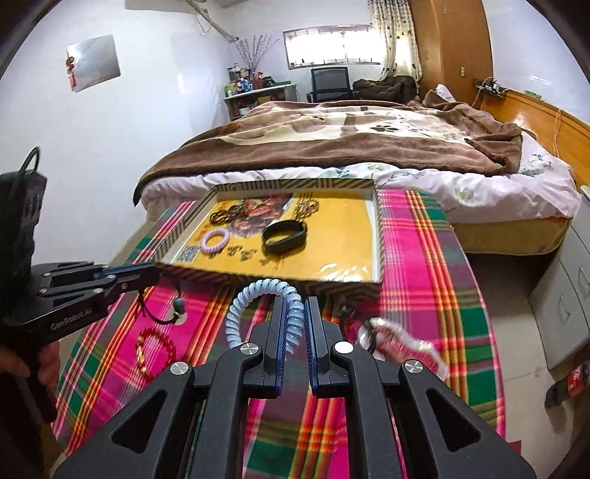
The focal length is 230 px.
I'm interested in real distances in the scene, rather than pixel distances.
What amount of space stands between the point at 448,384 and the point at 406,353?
0.064m

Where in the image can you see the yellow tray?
(376, 236)

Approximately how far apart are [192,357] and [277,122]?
117.4 cm

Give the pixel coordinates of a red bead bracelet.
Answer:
(153, 348)

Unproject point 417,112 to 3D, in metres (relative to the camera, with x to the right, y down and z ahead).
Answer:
(0.915, -0.990, 1.266)

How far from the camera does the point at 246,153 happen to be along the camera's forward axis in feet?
2.625

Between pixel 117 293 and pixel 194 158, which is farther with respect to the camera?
pixel 194 158

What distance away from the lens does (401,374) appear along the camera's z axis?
0.061 meters

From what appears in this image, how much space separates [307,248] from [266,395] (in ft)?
0.834

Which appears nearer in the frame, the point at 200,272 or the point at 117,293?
the point at 117,293

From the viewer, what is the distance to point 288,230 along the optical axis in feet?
1.120

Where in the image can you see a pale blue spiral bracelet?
[254,299]

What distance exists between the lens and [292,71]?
2106 mm

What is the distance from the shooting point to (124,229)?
122.6 cm

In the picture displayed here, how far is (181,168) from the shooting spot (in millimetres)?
722

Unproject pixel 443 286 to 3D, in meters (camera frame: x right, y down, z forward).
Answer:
(0.182, 0.048, 0.229)

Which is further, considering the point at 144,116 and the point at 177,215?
the point at 144,116

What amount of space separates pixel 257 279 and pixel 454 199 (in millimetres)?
562

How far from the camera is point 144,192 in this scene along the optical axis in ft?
2.446

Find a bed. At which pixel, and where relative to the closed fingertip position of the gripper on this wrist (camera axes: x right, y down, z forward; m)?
(350, 147), offset (0.206, -0.391, 0.611)

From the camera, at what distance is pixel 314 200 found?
0.406 m
